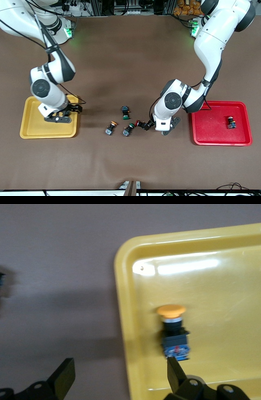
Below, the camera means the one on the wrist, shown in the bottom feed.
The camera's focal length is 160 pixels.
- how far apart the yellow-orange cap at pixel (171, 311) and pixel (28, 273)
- Approximately 21.9 cm.
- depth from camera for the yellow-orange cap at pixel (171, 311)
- Approximately 22.0 cm.
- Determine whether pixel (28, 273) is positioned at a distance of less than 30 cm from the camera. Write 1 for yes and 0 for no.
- 1
